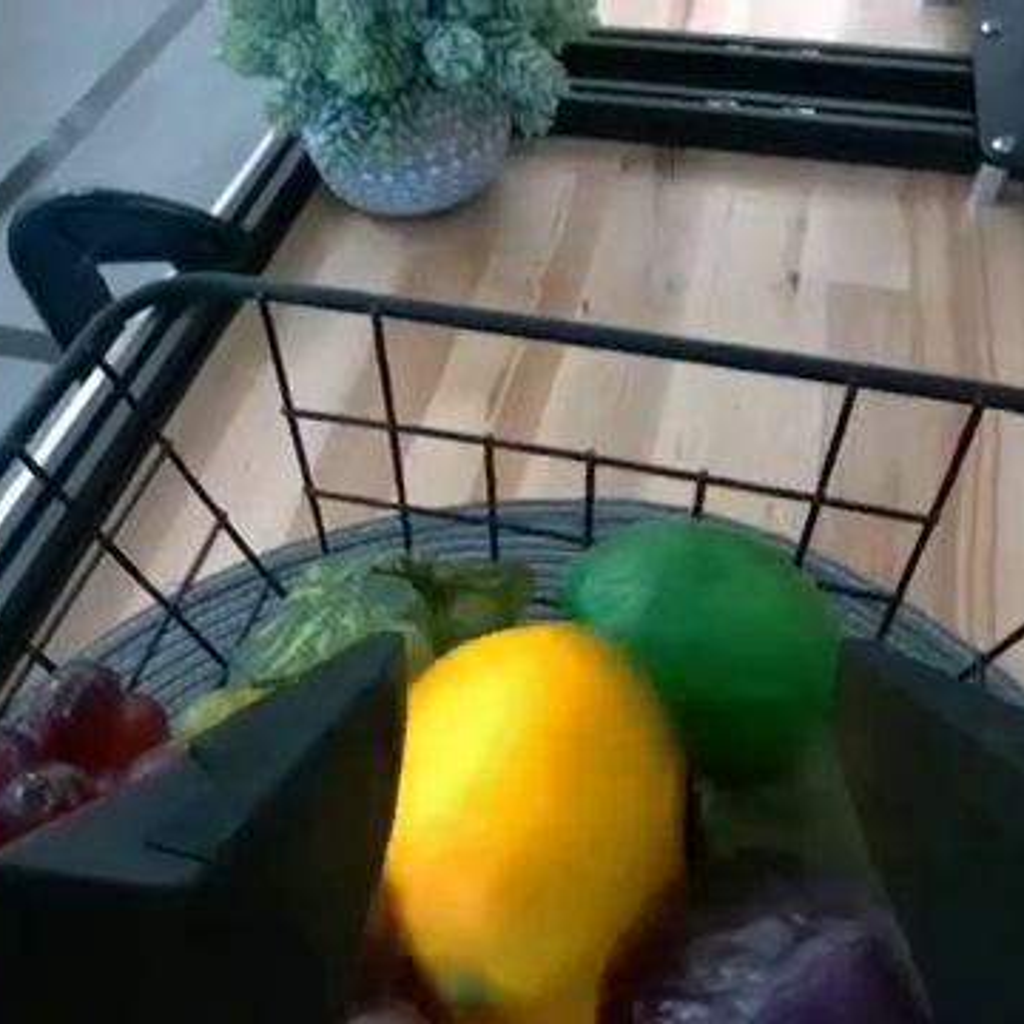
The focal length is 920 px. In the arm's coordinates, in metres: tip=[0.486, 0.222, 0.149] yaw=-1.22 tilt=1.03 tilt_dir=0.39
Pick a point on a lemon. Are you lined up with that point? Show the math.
Lemon: pixel (527, 812)
Going straight down, the gripper lands at: (639, 836)
Error right in the image ≈ -0.017 m
Error up in the image ≈ 0.002 m
Image right, in the arm's axes = (cos(yaw), sin(yaw)) = (cos(-1.22), sin(-1.22)) = (0.344, -0.939)
Image up, in the arm's axes = (-sin(yaw), cos(yaw)) = (0.939, 0.344)
Move = error right × image right + error up × image up = -0.017 × (0.344, -0.939) + 0.002 × (0.939, 0.344) = (-0.004, 0.017) m
New position = tip + move = (0.486, 0.222) + (-0.004, 0.017) = (0.482, 0.239) m
Length of the move = √((-0.004)² + 0.017²) = 0.017 m
Lined up (within 0.02 m)? 0.017 < 0.02, so yes
